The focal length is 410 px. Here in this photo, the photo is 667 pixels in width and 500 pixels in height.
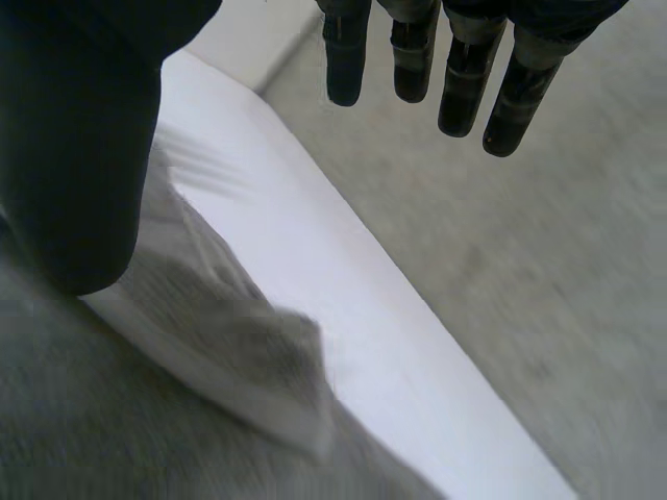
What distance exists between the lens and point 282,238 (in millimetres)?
454

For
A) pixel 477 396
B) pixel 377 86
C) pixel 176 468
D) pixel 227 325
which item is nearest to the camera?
pixel 176 468

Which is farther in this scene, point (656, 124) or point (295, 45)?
point (295, 45)

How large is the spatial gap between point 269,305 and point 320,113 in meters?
0.598

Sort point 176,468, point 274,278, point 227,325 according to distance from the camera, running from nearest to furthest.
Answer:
point 176,468
point 227,325
point 274,278

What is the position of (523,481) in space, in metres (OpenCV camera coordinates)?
(0.216, 0.262, 0.452)

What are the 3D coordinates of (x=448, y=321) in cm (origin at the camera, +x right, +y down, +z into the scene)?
(19.1, 12.0, 65.9)

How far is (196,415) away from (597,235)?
0.570 meters

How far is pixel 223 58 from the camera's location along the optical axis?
0.807m

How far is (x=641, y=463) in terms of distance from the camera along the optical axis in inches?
20.29

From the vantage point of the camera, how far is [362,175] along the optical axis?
2.528 ft

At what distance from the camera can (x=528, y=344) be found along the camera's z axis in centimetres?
59.6

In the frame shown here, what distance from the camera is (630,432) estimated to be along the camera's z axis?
52.4 centimetres

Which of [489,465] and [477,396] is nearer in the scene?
[489,465]

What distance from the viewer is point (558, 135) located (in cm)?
60.1

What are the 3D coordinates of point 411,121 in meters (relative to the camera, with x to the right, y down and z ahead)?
(0.144, -0.223, 0.729)

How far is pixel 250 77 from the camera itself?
877 mm

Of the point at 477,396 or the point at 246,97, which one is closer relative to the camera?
the point at 477,396

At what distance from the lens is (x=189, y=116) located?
0.517 metres

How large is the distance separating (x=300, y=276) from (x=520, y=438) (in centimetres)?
38.7

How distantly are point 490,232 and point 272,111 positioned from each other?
52.6 cm

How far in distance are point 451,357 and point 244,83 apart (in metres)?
0.688

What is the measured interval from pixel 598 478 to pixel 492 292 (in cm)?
27.5
